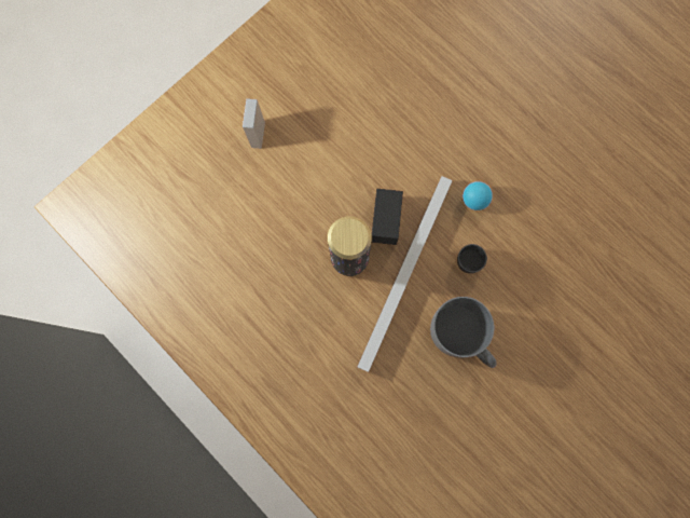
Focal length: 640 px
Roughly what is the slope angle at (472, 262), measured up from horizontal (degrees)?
1 degree.

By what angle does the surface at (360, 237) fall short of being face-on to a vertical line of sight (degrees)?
0 degrees.

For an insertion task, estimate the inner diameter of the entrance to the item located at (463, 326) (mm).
74 millimetres.

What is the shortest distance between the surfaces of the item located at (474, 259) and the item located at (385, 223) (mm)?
84 millimetres.

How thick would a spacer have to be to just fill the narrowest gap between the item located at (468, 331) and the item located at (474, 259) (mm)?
41 millimetres.

